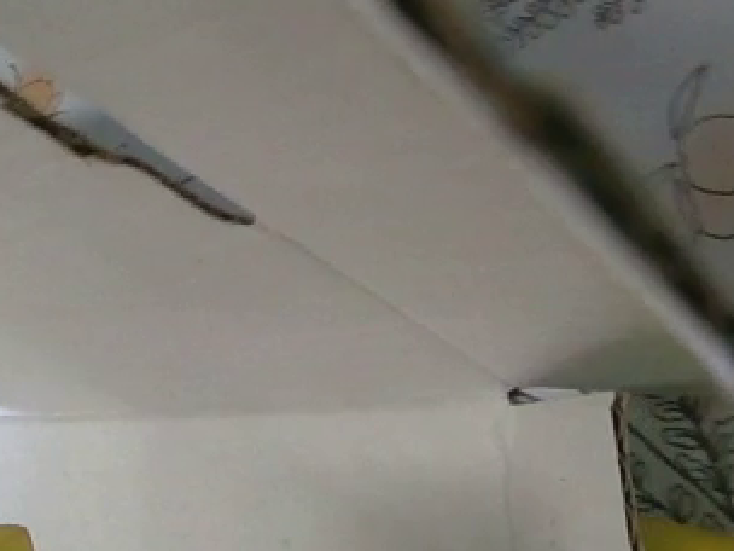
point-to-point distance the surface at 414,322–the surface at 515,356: 0.5 inches
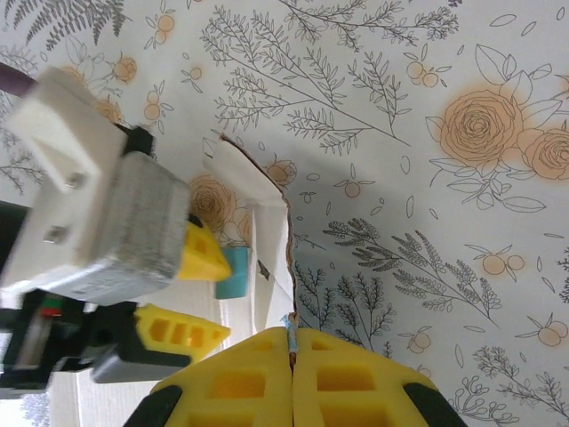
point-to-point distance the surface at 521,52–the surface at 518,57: 0.1 inches
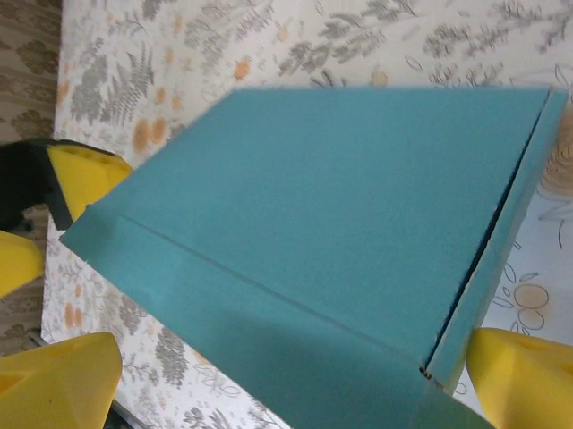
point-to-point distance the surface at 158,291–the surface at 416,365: 3.7 inches
